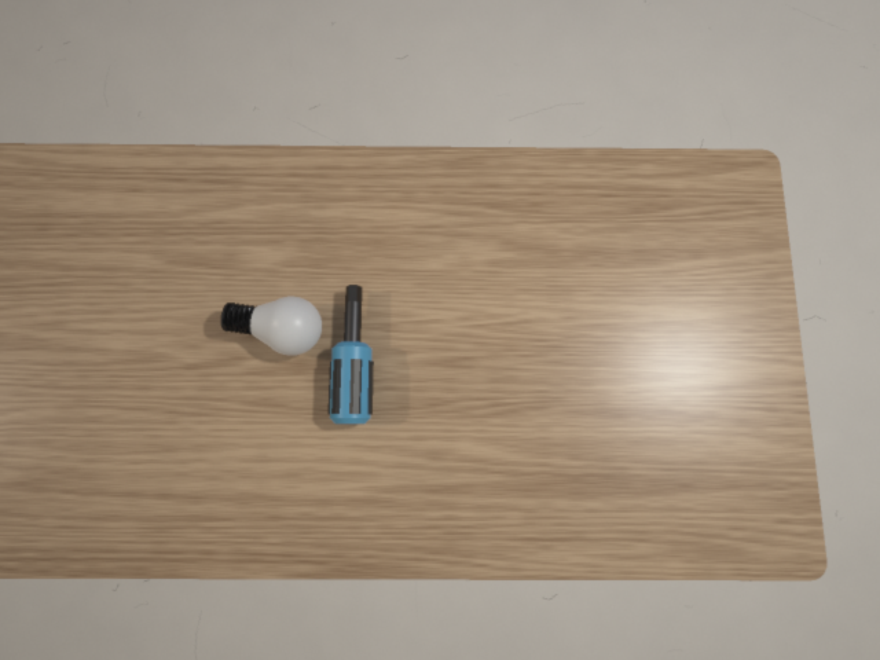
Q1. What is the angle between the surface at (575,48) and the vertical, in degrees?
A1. 90

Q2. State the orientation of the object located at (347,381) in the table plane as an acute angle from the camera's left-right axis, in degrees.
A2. 90

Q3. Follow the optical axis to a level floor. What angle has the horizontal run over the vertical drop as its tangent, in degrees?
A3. 11

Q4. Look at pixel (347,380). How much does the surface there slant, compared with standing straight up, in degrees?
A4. 82

